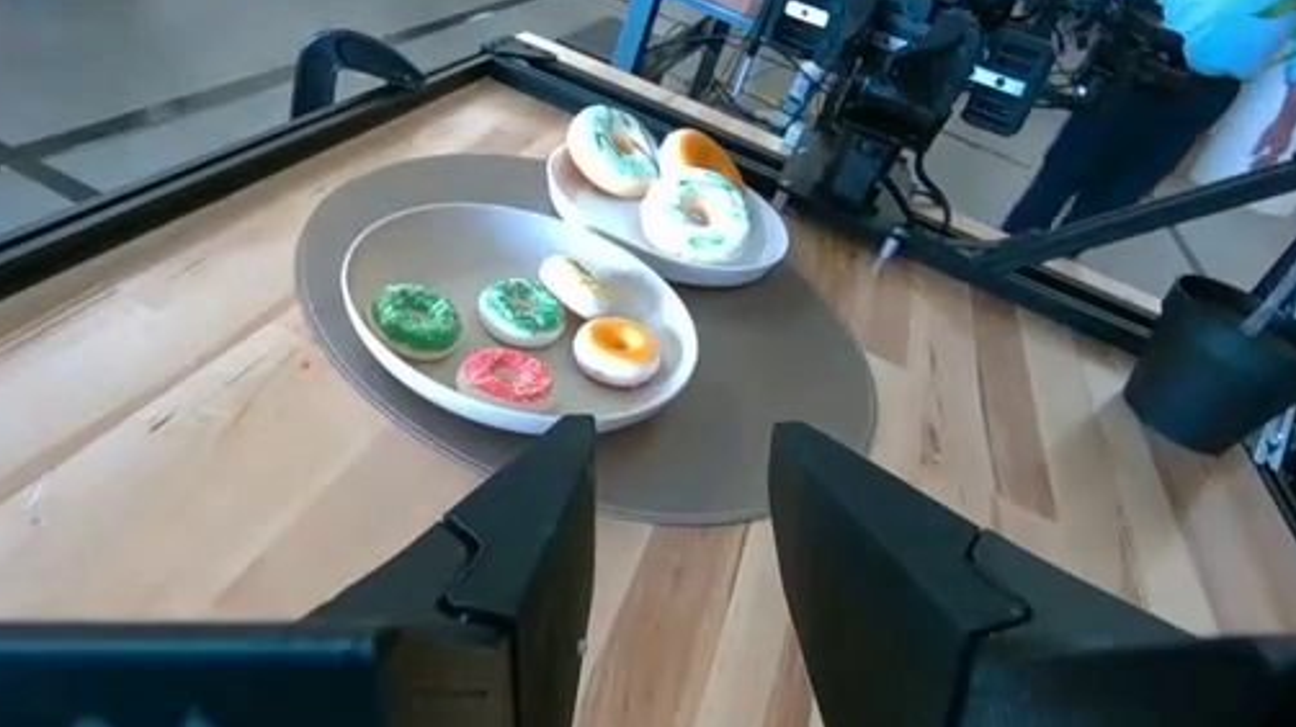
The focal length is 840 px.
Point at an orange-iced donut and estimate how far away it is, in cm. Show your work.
Position in the image: (614, 346)
Opposite edges: (575, 351), (658, 351)
Size in pixels = 658 - 575 = 83 px
Real size: about 4.6 cm
Distance from the camera = focal length * real size / size in pixels = 840 * 4.6 / 83 = 46.6 cm
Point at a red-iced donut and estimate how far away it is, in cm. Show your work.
Position in the image: (506, 377)
Opposite edges: (463, 365), (553, 387)
Size in pixels = sqrt((553 - 463)^2 + (387 - 365)^2) = 93 px
Real size: about 4.6 cm
Distance from the camera = focal length * real size / size in pixels = 840 * 4.6 / 93 = 41.5 cm
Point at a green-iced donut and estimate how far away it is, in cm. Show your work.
Position in the image: (416, 313)
Opposite edges: (374, 322), (459, 322)
Size in pixels = 459 - 374 = 85 px
Real size: about 4.4 cm
Distance from the camera = focal length * real size / size in pixels = 840 * 4.4 / 85 = 43.5 cm
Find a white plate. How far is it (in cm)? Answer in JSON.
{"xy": [454, 246], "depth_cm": 51.6}
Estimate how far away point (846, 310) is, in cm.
65.2
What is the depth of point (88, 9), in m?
2.807
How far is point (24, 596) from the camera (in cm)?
28.6
